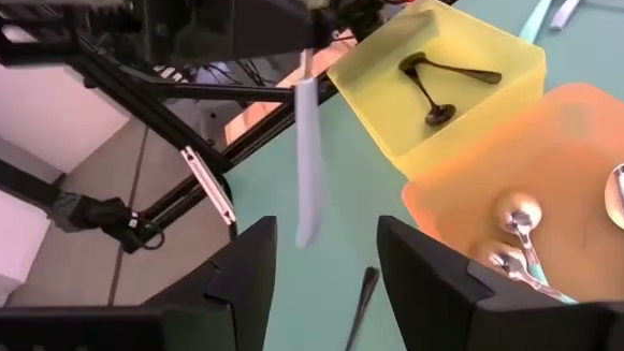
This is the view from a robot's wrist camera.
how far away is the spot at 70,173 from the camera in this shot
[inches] about 157.9 in
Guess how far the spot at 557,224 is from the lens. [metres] about 0.313 m
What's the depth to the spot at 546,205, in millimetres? about 327 mm
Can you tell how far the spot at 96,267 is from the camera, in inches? about 98.9 in
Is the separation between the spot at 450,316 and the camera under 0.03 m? no
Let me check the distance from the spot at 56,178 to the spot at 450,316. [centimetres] about 470.4 cm
